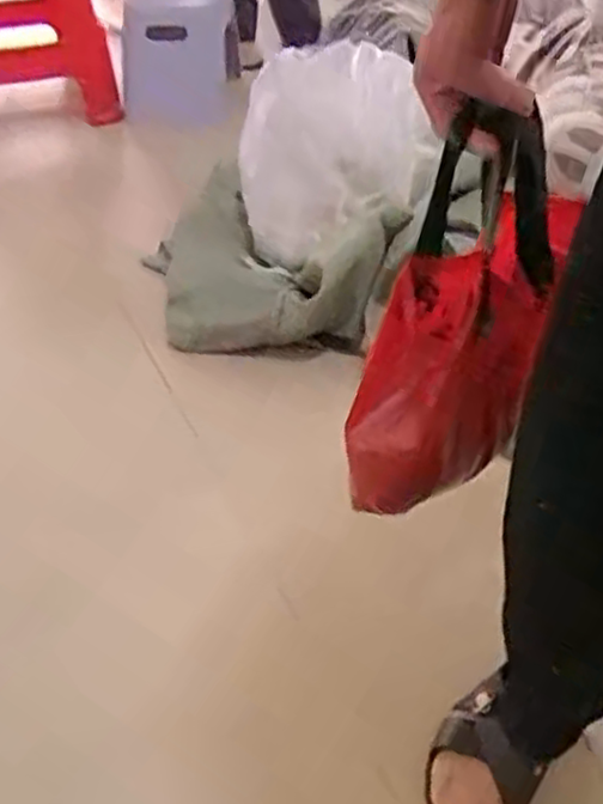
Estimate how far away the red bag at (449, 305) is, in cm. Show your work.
Opposite edges: (534, 110), (404, 513)
Physical span ≈ 33.2 cm
Span in pixels = √((534 − 404)² + (513 − 110)²) = 423 px
Focal length ≈ 820 px
Depth = focal length × physical span ÷ span in pixels = 820 × 33.2 ÷ 423 = 64.4 cm
